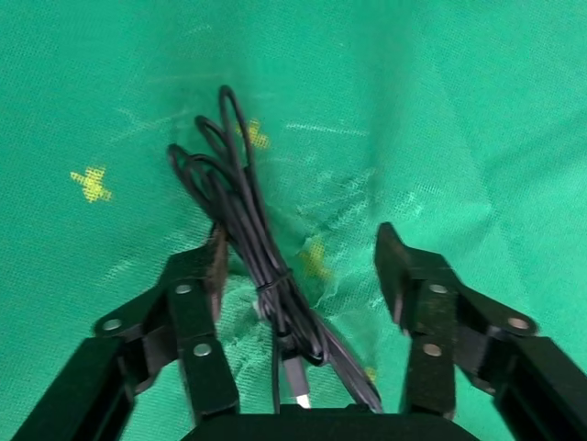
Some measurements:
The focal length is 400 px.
Operator: Can you tell me whether pixel x=162, y=259 or pixel x=545, y=319 is closer to the camera?
Robot: Of pixel x=162, y=259 and pixel x=545, y=319, the shallower in depth is pixel x=162, y=259.
Operator: Estimate how far from the lens pixel x=84, y=330 is. [inches]
Robot: Relative to the camera, pixel x=84, y=330 sits at a depth of 6.5 inches.
Operator: Find the depth of pixel x=316, y=130. [inches]
Robot: Pixel x=316, y=130 is at a depth of 7.8 inches.
Operator: In this image, is pixel x=179, y=221 over 4.9 inches away from the camera?
Robot: yes
Operator: i need the depth for pixel x=101, y=355
[inches]
Robot: The camera is separated from pixel x=101, y=355 by 3.5 inches.
